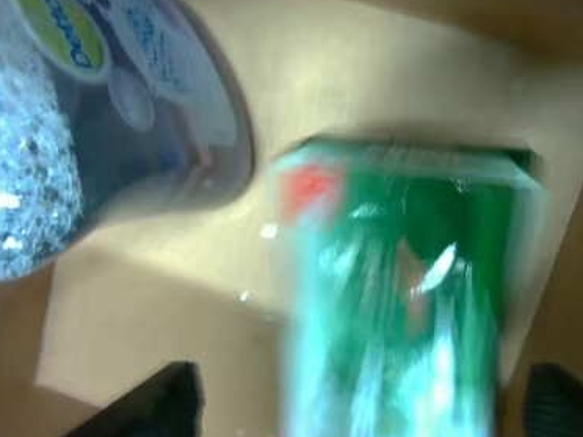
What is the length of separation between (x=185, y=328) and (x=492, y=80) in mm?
147

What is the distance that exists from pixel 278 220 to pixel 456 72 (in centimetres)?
8.1

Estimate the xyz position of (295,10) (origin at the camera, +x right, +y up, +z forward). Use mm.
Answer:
(2, 71, 172)

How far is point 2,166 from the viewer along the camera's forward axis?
0.092 m

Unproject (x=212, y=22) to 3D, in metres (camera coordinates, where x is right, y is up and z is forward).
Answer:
(-0.027, 0.069, 0.181)

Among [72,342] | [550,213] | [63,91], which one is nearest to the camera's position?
[63,91]

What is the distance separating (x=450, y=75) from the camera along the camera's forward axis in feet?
0.529

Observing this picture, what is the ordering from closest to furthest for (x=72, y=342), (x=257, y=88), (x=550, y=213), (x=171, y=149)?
1. (x=171, y=149)
2. (x=550, y=213)
3. (x=257, y=88)
4. (x=72, y=342)

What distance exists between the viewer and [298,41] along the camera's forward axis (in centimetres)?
17.4

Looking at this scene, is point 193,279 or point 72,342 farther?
point 72,342

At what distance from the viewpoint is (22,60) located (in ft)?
0.299

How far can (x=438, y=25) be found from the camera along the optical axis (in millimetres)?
159

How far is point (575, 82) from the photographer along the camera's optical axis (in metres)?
0.150

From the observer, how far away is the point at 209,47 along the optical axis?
0.171 m

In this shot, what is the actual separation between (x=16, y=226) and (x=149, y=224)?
104 millimetres

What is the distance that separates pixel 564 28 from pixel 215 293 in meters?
0.149

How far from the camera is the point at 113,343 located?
0.720ft

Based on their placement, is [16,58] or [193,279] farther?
[193,279]

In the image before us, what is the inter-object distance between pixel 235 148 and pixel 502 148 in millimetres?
87

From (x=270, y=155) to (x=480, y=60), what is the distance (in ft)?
0.259

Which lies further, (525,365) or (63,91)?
(525,365)

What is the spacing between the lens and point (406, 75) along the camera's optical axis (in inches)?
6.52

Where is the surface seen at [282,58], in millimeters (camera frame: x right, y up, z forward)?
(-2, 56, 177)
